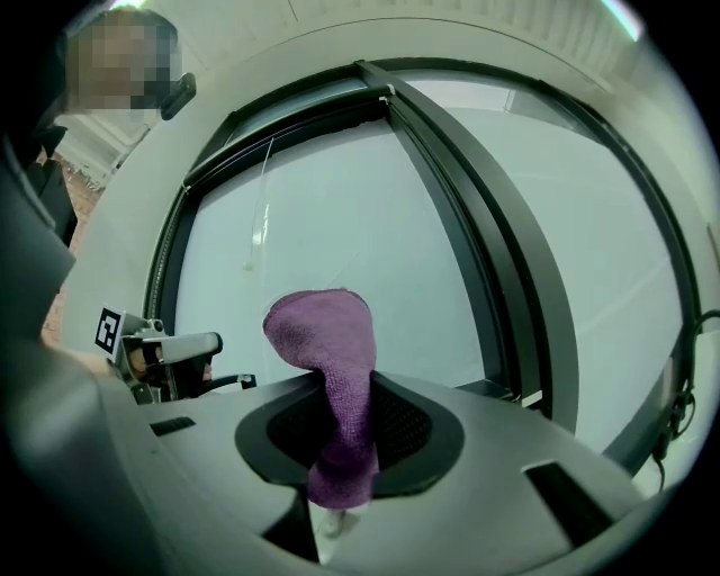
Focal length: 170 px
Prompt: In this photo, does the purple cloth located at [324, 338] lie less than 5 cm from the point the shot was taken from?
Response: No

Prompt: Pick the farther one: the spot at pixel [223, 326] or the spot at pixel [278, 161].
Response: spot at pixel [278, 161]

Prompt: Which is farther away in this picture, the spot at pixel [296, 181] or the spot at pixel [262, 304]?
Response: spot at pixel [296, 181]

